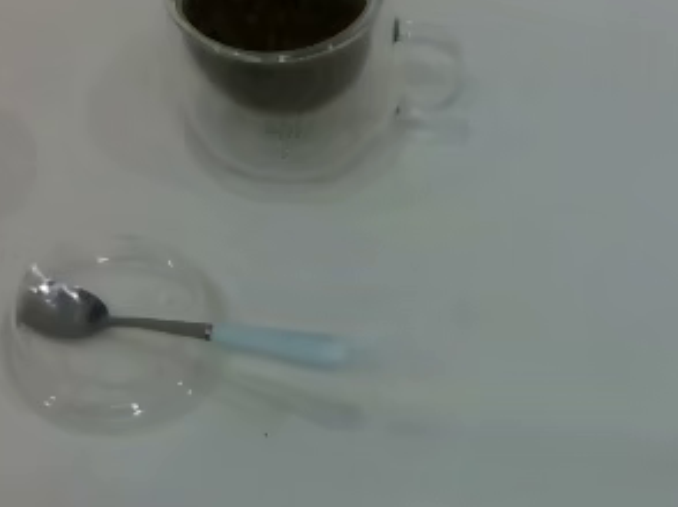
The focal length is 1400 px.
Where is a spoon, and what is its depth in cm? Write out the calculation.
Position in the image: (61, 312)
Endpoints: (19, 301), (338, 366)
Size in the image = √((338 - 19)² + (366 - 301)²) = 326 px
Real size ≈ 13.2 cm
Distance = focal length × real size / size in the image = 1400 × 13.2 / 326 = 56.7 cm
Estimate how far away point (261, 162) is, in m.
0.619
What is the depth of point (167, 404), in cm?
55.1
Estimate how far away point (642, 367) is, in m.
0.570
